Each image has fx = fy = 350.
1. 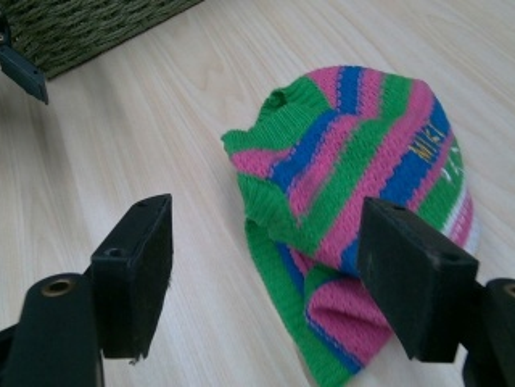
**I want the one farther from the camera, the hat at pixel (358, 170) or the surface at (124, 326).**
the hat at pixel (358, 170)

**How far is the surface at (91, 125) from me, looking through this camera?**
roughly 299 mm

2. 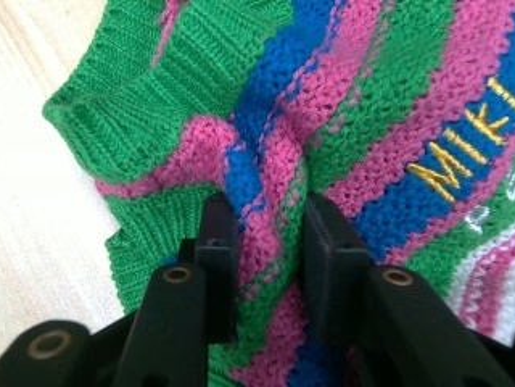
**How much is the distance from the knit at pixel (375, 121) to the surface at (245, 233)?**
roughly 40 mm

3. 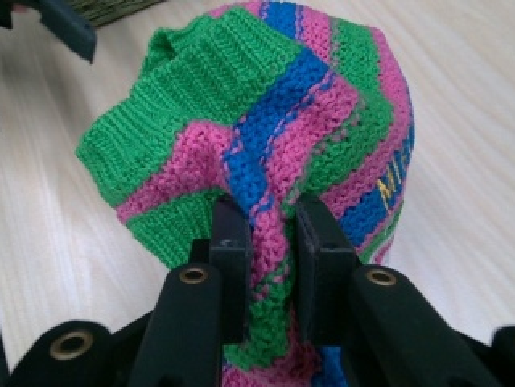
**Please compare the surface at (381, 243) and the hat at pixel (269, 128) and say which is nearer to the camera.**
the hat at pixel (269, 128)

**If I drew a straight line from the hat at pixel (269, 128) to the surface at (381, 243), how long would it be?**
roughly 75 mm

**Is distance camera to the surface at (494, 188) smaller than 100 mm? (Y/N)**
N

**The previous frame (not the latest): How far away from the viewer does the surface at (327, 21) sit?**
roughly 89 mm

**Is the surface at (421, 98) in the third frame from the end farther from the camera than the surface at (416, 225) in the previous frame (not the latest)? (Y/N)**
Y

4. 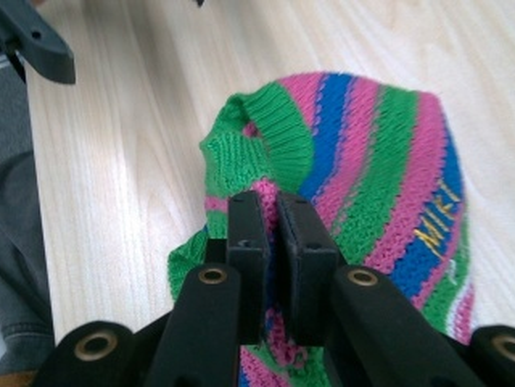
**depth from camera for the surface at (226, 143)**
roughly 159 mm

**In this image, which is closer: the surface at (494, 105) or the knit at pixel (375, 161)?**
the knit at pixel (375, 161)

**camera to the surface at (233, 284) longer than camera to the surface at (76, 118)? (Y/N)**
N

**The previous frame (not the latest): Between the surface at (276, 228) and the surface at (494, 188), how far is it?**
roughly 220 mm

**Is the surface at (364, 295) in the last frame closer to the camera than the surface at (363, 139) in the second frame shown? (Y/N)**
Y

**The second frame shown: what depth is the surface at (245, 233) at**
roughly 82 mm

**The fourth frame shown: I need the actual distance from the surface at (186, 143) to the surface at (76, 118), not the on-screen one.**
roughly 79 mm

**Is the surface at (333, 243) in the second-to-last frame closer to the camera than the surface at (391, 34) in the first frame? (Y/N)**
Y

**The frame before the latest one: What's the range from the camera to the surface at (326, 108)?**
roughly 102 mm

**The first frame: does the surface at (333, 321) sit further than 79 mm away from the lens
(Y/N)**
Y

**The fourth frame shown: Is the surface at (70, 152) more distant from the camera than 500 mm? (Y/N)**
N

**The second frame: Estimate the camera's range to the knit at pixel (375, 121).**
roughly 84 mm

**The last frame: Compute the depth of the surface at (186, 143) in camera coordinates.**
roughly 208 mm

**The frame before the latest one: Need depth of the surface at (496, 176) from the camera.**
roughly 247 mm

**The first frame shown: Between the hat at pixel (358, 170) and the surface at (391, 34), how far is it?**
roughly 150 mm

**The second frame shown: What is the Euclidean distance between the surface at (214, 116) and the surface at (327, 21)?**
roughly 37 mm

